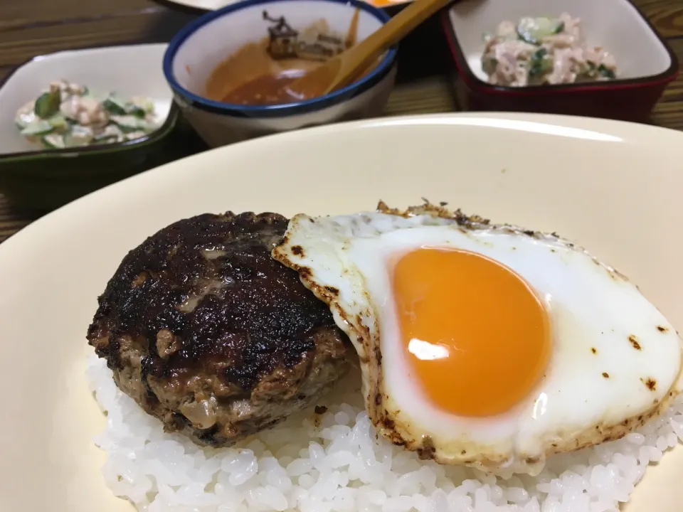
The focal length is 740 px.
Q1. How far does the camera sit from the orange sauce in bowl at <265, 73>?
A1. Roughly 32.9 cm

Q2. How far does the camera sit from the cucumber salad at <84, 116>?
A2. Roughly 31.2 cm

Q3. How far does the camera sit from the charred crust on patty at <218, 329>?
A3. Roughly 20.7 cm

Q4. How far does the camera sit from the egg yolk at <469, 330>?
A4. Roughly 21.2 cm

Q5. How far does the camera sit from the sliced cucumber at <538, 28>?
A5. Roughly 33.4 cm

Q6. Tell me if the egg yolk at <469, 330> is wider than 7 cm. True or false?
A6. False

